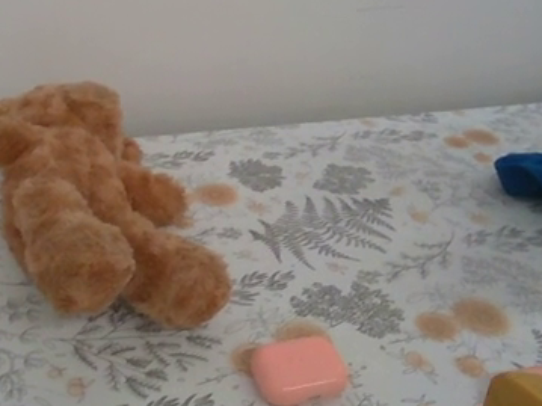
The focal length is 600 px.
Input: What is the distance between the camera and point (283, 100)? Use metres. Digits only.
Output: 0.752
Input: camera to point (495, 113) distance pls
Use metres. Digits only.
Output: 0.824
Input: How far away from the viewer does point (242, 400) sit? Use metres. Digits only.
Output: 0.389
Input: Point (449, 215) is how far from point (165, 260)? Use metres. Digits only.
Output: 0.321
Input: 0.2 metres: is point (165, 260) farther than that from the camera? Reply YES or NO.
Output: YES
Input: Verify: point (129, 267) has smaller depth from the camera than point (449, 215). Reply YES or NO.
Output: YES
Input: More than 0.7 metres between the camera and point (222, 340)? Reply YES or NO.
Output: NO
